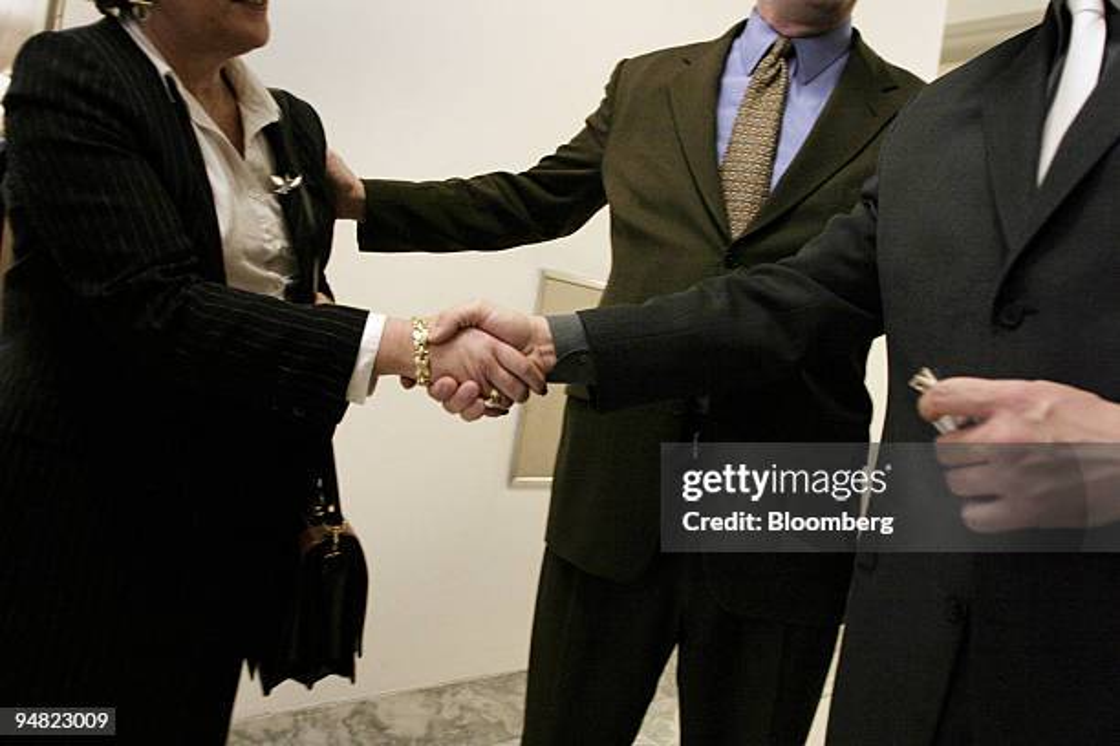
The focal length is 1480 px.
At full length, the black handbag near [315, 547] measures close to two feet.
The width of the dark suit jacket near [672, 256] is two feet.
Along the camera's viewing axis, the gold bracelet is five feet out.
